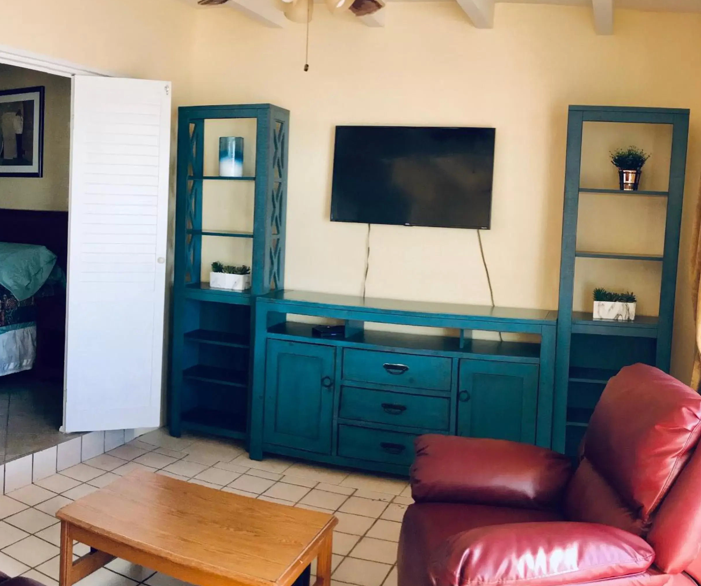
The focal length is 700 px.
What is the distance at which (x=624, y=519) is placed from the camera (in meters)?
1.95

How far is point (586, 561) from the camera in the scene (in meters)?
1.74

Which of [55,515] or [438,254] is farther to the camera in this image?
[438,254]

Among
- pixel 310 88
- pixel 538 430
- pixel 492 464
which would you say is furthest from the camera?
pixel 310 88

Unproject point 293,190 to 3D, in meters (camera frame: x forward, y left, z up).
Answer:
(4.23, 0.35, 0.62)

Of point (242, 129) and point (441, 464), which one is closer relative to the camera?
point (441, 464)

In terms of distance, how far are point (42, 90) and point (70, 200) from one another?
73.8 inches

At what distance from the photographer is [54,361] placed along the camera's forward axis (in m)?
4.65

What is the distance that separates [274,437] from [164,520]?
62.5 inches

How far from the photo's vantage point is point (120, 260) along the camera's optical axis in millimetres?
3710

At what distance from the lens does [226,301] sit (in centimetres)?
403

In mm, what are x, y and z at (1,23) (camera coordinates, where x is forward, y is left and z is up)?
(3050, 1576, 1215)

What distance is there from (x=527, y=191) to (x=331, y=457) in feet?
5.86

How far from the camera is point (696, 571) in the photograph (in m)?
1.86

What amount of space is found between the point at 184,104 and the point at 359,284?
1.61 m

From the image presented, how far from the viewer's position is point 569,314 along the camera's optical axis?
3.48m

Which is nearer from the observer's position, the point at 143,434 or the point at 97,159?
the point at 97,159

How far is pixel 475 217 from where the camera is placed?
3857 mm

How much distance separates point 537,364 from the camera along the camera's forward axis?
3.51 metres

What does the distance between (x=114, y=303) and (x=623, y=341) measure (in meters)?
2.71

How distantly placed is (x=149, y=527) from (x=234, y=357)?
7.16 feet

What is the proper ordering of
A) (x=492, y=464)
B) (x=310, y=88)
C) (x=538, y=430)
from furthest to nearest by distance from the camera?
(x=310, y=88) → (x=538, y=430) → (x=492, y=464)

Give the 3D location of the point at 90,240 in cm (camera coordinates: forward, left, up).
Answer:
(362, 137, 28)
